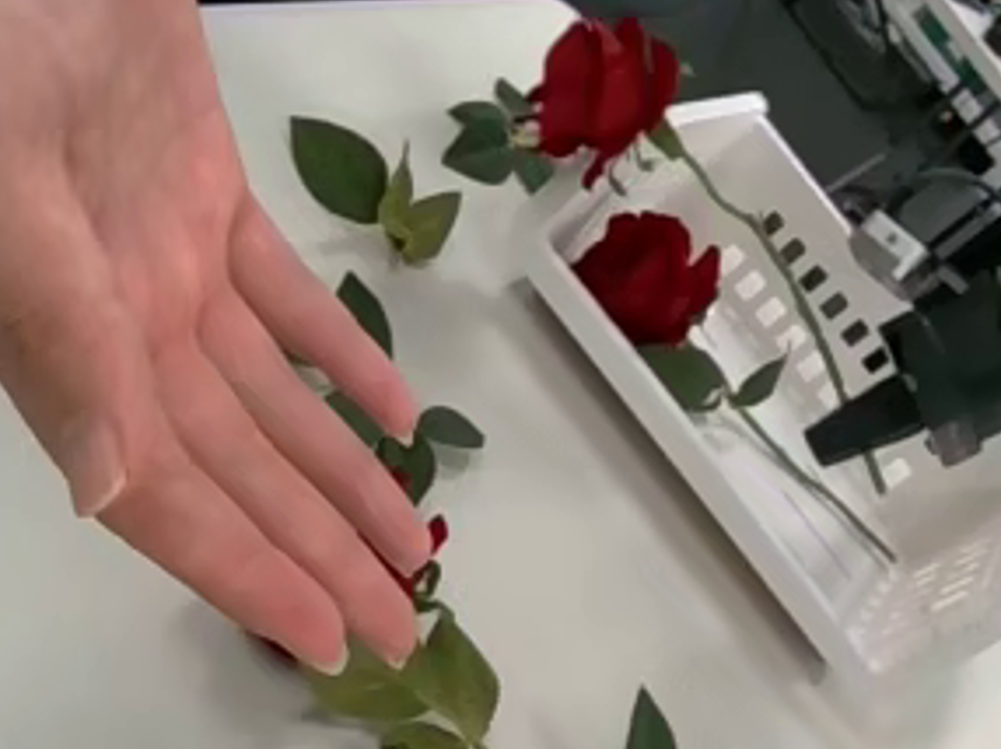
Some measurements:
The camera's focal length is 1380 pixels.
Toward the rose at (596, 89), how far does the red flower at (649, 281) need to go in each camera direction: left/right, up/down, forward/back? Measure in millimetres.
left by 33 millimetres, up by 88 millimetres, back by 98 millimetres
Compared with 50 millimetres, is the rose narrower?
no
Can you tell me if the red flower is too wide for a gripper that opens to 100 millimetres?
no
